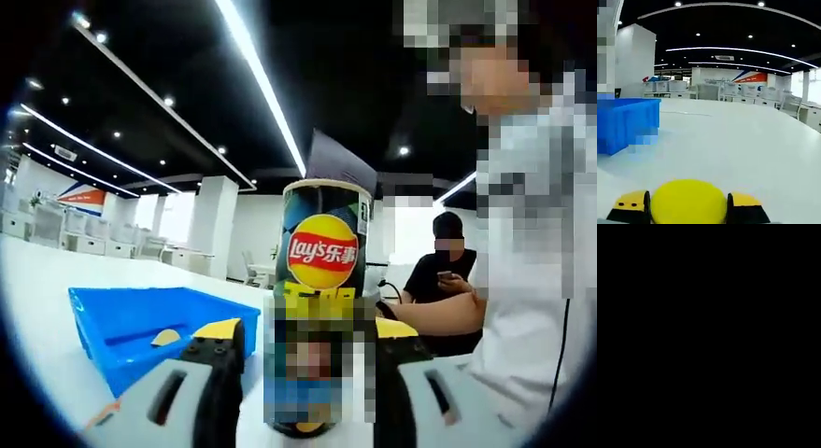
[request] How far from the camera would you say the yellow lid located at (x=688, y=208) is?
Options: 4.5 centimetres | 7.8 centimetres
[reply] 7.8 centimetres
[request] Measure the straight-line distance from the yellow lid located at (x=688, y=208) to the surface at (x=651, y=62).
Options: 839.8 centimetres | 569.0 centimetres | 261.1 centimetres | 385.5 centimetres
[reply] 385.5 centimetres
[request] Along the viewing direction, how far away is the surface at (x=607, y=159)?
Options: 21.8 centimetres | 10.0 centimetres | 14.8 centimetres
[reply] 14.8 centimetres
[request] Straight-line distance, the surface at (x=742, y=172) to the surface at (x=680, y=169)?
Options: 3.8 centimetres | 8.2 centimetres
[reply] 8.2 centimetres
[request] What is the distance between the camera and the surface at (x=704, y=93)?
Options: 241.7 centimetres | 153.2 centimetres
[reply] 241.7 centimetres
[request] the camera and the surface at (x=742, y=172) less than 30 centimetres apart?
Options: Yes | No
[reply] Yes
